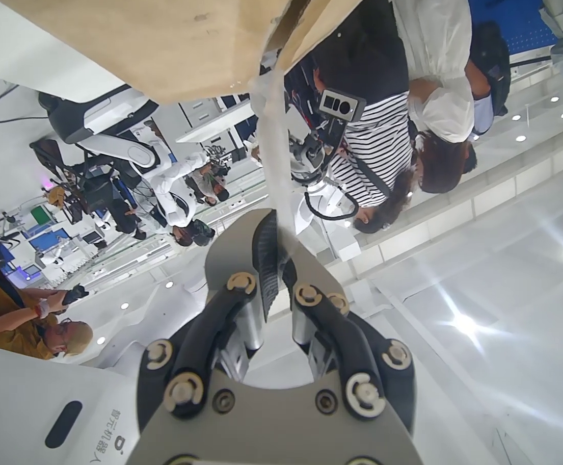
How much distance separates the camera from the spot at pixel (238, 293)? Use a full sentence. The camera is separated from the spot at pixel (238, 293) by 88 millimeters.
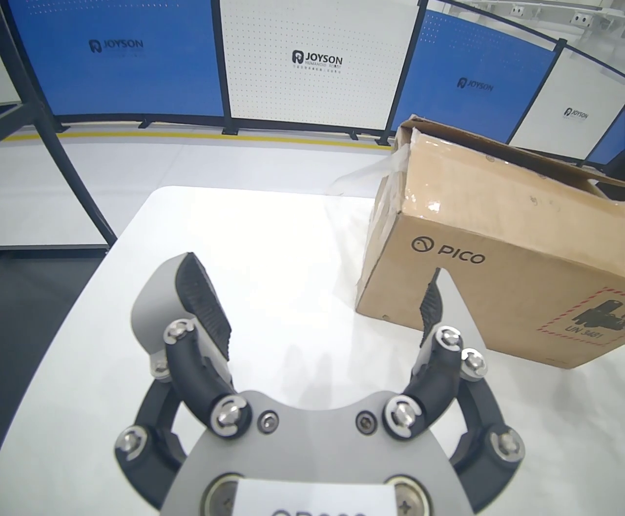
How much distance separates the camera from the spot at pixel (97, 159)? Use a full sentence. The camera is separated from the spot at pixel (97, 159) by 1595 millimeters.
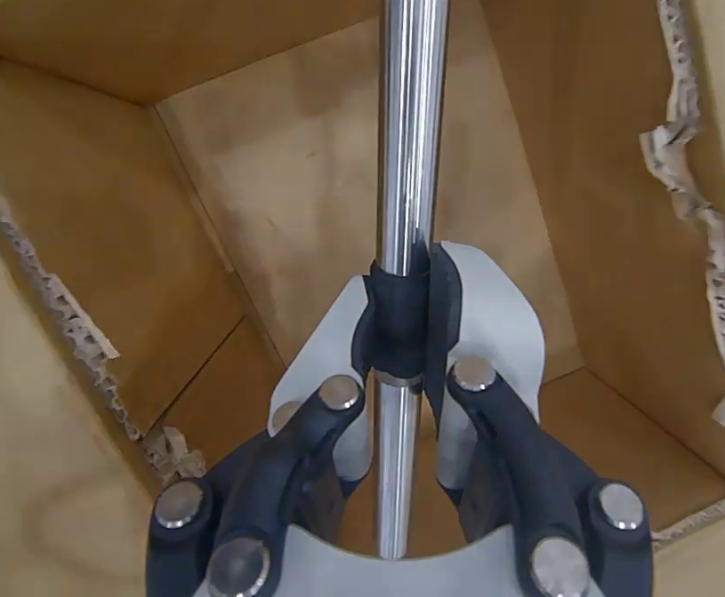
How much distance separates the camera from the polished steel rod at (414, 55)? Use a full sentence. The camera is separated from the polished steel rod at (414, 55) by 88 millimeters.
